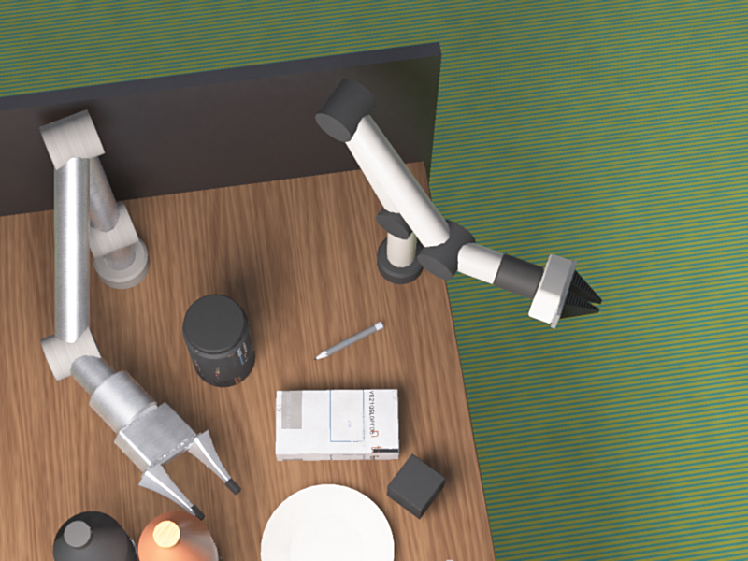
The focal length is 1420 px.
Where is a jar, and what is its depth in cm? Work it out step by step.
Pixel: (219, 340)
Edge pixels: (189, 350), (250, 330)
Apparent span = sqrt((250 - 189)^2 + (350 - 330)^2) = 64 px
Actual span: about 8.6 cm
Distance = focal length * actual span / apparent span = 1420 * 8.6 / 64 = 190.8 cm
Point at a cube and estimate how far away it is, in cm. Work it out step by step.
Pixel: (415, 486)
Edge pixels: (401, 505), (430, 467)
Apparent span = sqrt((430 - 401)^2 + (505 - 467)^2) = 48 px
Actual span: about 6.4 cm
Distance = focal length * actual span / apparent span = 1420 * 6.4 / 48 = 189.3 cm
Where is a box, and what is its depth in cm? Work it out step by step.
Pixel: (337, 424)
Edge pixels: (275, 425), (397, 424)
Apparent span = sqrt((397 - 275)^2 + (425 - 424)^2) = 122 px
Actual span: about 16.7 cm
Distance = focal length * actual span / apparent span = 1420 * 16.7 / 122 = 194.4 cm
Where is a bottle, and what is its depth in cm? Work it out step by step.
Pixel: (177, 539)
Edge pixels: (141, 536), (210, 536)
Apparent span = 210 - 141 = 69 px
Actual span: about 8.2 cm
Distance = focal length * actual span / apparent span = 1420 * 8.2 / 69 = 168.8 cm
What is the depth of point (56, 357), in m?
1.876
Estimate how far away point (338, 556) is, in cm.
192.7
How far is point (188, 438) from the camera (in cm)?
187.9
